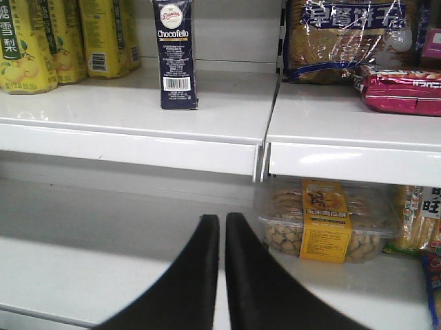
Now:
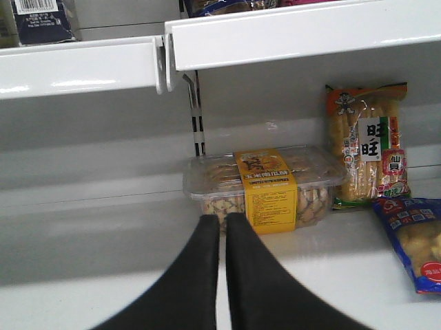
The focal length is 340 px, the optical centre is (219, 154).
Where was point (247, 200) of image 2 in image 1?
[304, 232]
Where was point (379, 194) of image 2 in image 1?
[430, 249]
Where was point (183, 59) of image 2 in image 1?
[275, 167]
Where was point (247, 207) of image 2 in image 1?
[304, 237]
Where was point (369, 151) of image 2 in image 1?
[430, 208]
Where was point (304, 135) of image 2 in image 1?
hidden
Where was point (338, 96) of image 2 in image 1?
hidden
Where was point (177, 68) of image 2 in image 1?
[269, 171]
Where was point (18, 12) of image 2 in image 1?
[164, 89]
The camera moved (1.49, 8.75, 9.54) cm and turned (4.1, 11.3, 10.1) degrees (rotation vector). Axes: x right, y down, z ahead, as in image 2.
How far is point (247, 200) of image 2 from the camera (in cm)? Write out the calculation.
Same point in image 1: (304, 232)
Lens distortion: small
Without the rotation = (304, 232) rotated by (-4.1, -11.3, -10.1) degrees = (251, 245)
Disparity in y = 245 − 200 = 45 px
Pixels from centre = 245 − 154 = 91 px
Depth = (focal length × move down − pixels from centre × move ahead) / disparity = (340 × 8.75 − 91 × 9.54) / 45 = (2975 − 868.14) / 45 = 2106.86 / 45 = 46.8 cm
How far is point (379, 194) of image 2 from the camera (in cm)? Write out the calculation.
Same point in image 1: (430, 249)
Lens distortion: small
Without the rotation = (430, 249) rotated by (-4.1, -11.3, -10.1) degrees = (363, 235)
Disparity in y = 235 − 194 = 41 px
Pixels from centre = 235 − 154 = 81 px
Depth = (focal length × move down − pixels from centre × move ahead) / disparity = (340 × 8.75 − 81 × 9.54) / 41 = (2975 − 772.74) / 41 = 2202.26 / 41 = 53.7 cm
